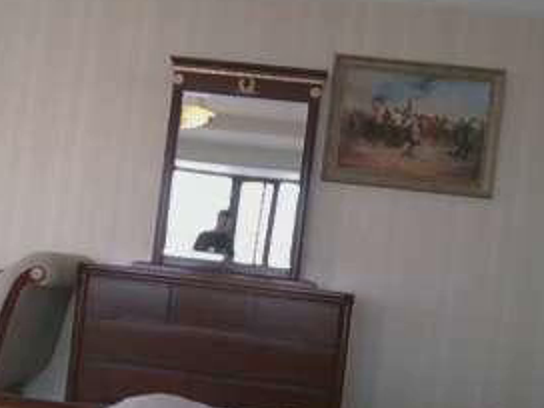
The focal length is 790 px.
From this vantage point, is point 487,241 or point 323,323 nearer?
point 323,323

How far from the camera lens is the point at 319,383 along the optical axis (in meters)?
3.093

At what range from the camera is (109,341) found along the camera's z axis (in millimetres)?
3135

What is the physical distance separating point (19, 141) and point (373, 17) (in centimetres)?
172.5

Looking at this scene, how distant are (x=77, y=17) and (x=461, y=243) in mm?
2046

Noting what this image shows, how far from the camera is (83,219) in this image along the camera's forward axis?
362.3 centimetres

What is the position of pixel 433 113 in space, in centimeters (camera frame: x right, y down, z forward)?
(72.3, -40.7, 362.3)

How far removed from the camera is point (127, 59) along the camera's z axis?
144.84 inches

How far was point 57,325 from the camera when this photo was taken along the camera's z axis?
3.250 meters

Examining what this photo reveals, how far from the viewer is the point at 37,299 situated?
300.8 cm

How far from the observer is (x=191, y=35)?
3683mm

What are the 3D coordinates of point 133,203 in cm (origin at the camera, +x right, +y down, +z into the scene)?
(-64.1, -0.2, 362.5)

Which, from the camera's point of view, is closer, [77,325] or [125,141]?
[77,325]

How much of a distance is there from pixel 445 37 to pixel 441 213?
2.620 feet

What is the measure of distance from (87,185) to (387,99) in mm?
1425

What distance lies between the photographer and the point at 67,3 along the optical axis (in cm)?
370.5

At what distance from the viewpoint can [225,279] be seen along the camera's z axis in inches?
124.20

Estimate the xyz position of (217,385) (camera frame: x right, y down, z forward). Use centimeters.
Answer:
(-22.0, 71.8, 309.3)

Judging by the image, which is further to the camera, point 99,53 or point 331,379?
point 99,53

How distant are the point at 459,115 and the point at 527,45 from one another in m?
0.440

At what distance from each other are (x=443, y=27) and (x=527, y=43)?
0.383 m
